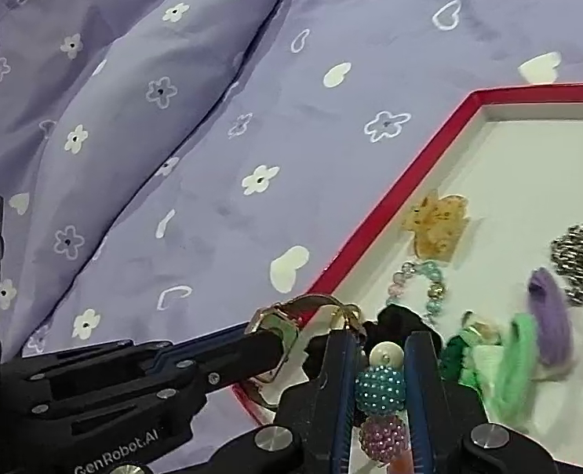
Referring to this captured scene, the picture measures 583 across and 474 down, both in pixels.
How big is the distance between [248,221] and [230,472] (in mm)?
383

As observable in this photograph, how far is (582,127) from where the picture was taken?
0.277 m

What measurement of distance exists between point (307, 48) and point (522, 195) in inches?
16.54

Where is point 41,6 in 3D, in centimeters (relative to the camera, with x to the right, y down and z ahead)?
(-46.5, -39.5, 70.9)

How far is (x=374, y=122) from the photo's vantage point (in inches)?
16.80

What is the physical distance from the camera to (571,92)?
0.910 feet

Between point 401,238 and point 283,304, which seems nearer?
point 283,304

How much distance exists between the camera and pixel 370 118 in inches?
17.11

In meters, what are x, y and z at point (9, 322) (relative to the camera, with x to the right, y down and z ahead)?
(-0.405, 0.121, 0.593)

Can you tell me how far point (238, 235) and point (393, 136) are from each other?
0.548 feet

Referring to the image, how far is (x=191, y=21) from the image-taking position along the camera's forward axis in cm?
67.6

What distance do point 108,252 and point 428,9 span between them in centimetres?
49.1

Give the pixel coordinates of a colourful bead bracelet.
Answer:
(378, 388)

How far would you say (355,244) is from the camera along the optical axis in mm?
321

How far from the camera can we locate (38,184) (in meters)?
0.666

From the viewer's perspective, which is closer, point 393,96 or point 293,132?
point 393,96

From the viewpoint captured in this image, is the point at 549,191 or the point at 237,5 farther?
the point at 237,5

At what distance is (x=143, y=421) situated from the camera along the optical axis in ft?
0.487
